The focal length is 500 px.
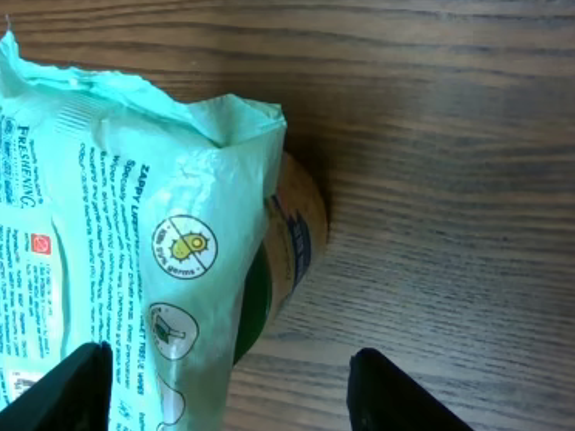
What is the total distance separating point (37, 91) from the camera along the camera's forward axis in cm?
10.4

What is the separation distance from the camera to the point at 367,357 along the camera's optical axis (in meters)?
0.090

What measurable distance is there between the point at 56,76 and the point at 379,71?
0.112 meters

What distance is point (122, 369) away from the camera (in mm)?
111

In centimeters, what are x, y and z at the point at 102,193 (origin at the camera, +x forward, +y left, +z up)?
(9.9, 3.8, 0.4)

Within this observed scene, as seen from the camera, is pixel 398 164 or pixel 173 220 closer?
pixel 173 220

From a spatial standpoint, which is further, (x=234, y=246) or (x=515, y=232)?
(x=515, y=232)

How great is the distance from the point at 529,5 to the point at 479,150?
0.152 ft

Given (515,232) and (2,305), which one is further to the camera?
(515,232)

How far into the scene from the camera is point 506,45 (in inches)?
6.36

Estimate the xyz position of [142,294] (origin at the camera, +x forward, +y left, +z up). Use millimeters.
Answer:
(102, 30, -16)

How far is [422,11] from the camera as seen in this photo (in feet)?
0.546

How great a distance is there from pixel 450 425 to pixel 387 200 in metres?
0.128

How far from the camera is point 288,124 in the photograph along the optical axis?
195mm

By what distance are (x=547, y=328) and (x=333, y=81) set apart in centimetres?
11.4

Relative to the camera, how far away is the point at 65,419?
0.070 m

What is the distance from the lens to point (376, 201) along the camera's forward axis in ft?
0.631

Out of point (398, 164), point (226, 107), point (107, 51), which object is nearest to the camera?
point (226, 107)

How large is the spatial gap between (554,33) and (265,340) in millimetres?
162

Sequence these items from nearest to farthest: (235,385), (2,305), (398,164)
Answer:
(2,305)
(398,164)
(235,385)

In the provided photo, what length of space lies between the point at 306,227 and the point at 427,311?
61 mm

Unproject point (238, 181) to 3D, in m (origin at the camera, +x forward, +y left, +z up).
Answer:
(0.093, 0.009, 0.006)

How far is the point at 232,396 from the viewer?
0.248 metres
